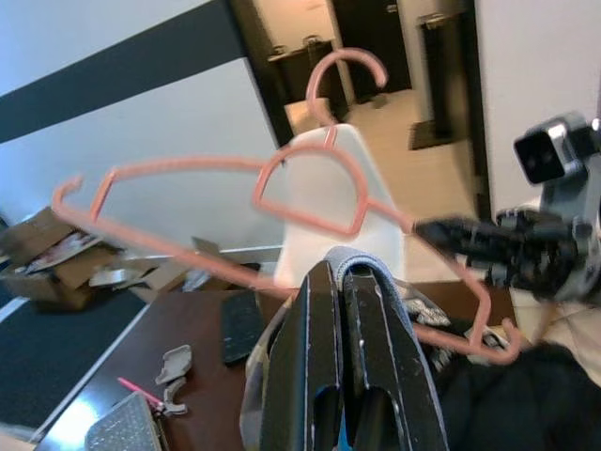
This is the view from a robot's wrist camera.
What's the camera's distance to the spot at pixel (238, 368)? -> 61.5 cm
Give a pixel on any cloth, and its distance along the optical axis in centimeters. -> (346, 255), 10.2 cm
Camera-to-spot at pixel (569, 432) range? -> 33.1 cm
